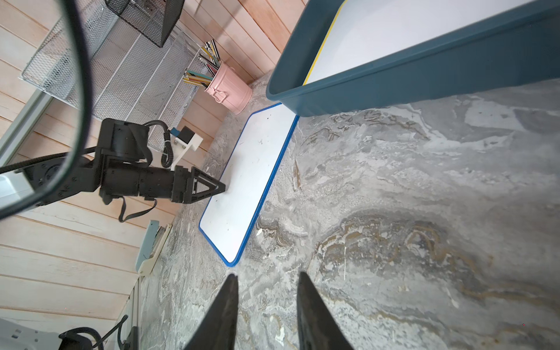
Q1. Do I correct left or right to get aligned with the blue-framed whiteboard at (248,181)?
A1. left

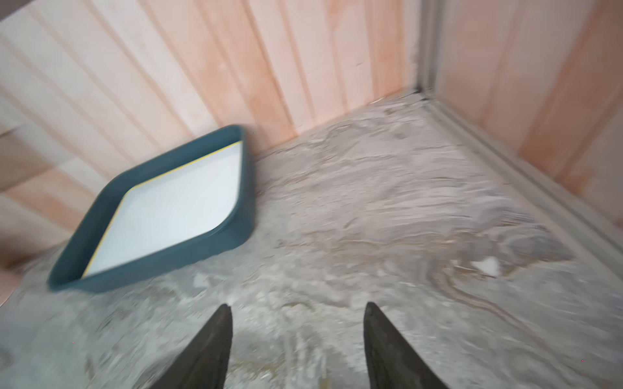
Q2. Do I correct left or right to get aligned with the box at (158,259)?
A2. left

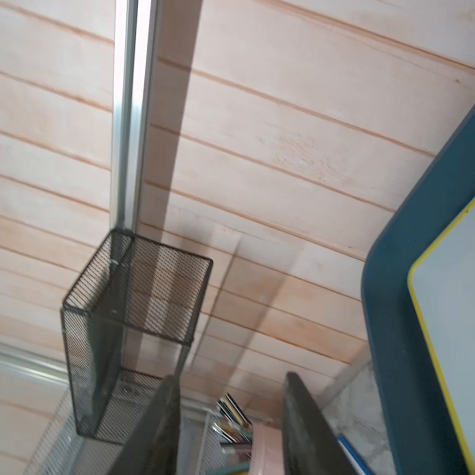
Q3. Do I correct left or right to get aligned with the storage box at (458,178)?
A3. right

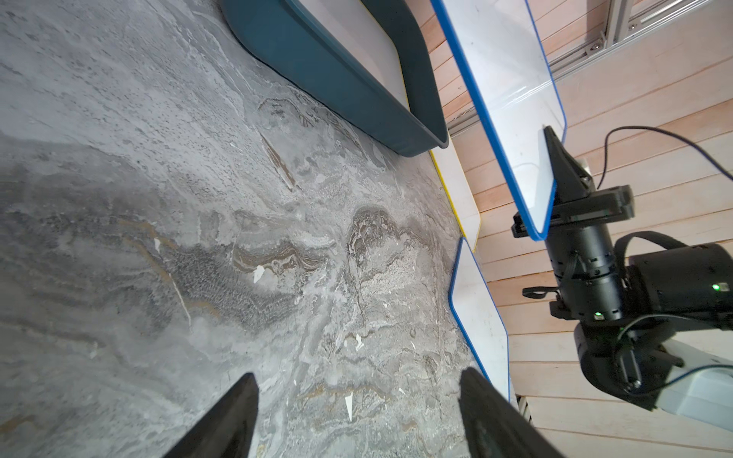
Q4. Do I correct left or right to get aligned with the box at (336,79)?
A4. left

